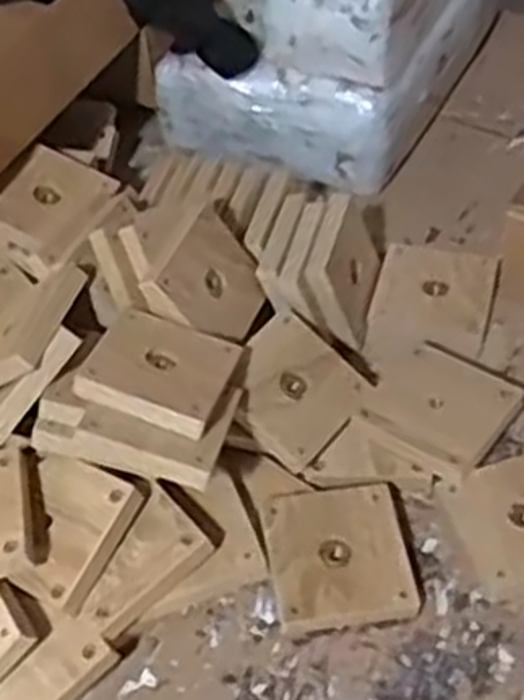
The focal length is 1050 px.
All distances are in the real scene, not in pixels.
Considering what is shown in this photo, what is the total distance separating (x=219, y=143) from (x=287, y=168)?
0.063 meters

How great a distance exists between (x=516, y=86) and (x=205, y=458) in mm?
702

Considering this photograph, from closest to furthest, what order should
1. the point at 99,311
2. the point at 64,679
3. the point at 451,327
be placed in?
the point at 64,679
the point at 99,311
the point at 451,327

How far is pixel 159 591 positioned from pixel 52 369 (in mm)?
153

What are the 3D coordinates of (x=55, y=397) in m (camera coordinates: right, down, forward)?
(-0.129, 0.029, 0.653)

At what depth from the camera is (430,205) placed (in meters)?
0.885

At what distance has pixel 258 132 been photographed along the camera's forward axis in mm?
892

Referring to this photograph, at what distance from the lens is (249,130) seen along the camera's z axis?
0.890m

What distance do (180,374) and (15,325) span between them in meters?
0.118

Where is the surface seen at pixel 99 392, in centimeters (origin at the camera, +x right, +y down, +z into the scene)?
(-9.7, 2.5, 62.7)

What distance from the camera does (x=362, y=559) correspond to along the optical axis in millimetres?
643

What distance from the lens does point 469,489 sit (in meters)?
0.678

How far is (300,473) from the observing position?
0.698 metres

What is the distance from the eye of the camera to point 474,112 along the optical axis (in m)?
0.975

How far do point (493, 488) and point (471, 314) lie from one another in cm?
15.8

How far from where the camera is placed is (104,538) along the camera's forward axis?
24.65 inches

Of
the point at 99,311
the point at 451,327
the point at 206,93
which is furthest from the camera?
the point at 206,93

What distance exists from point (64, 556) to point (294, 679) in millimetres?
152

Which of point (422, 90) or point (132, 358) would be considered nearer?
point (132, 358)

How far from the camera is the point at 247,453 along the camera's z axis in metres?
0.701

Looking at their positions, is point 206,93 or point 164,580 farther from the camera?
point 206,93

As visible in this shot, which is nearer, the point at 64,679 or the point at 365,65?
the point at 64,679

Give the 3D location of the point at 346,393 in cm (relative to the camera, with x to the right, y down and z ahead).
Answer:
(5.6, 2.9, 71.2)
